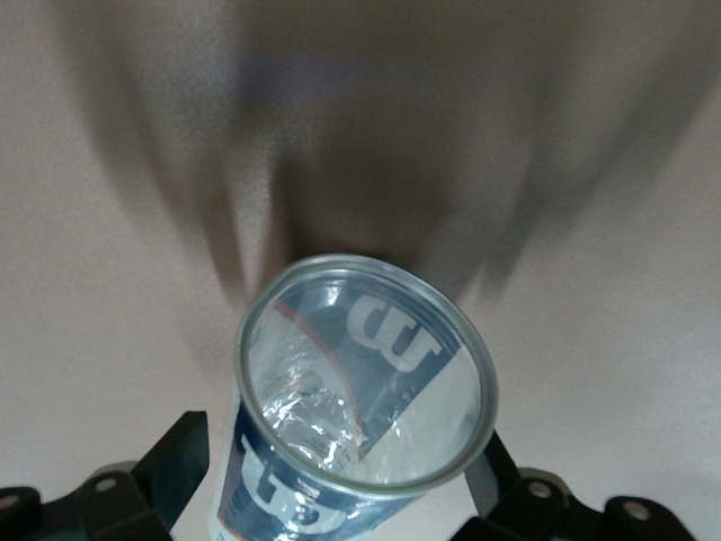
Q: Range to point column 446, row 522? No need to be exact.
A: ~394mm.
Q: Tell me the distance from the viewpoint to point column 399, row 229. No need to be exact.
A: ~141mm.
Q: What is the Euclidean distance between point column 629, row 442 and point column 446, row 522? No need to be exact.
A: ~195mm.
